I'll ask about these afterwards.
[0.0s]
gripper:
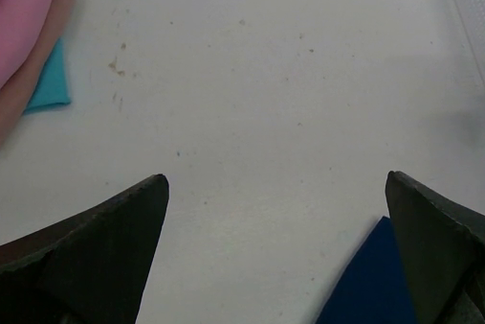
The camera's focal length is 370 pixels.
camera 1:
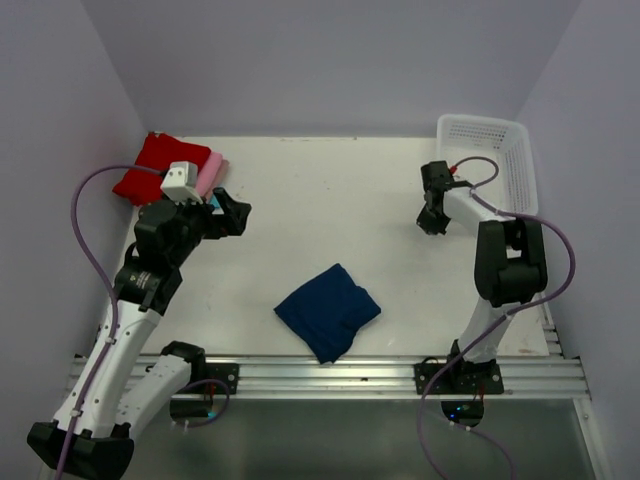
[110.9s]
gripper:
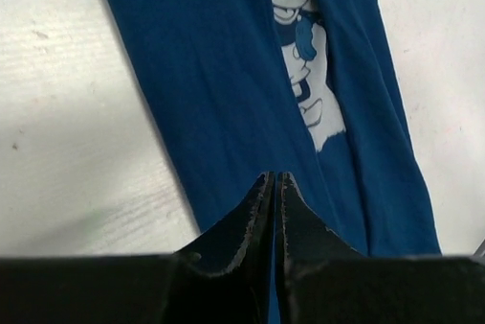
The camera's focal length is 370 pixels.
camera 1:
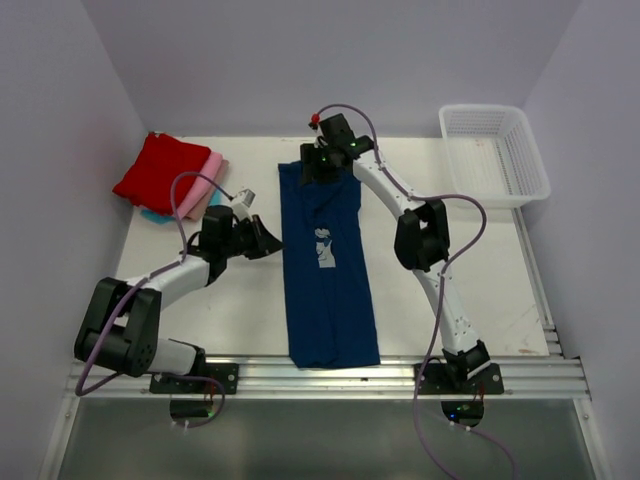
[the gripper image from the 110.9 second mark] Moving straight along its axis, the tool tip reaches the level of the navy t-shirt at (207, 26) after 3.7 inches.
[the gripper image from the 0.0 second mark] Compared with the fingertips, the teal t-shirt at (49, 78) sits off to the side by 9.8 inches to the left.
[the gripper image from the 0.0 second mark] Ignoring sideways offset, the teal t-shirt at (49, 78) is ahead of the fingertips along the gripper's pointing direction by 8.1 inches.
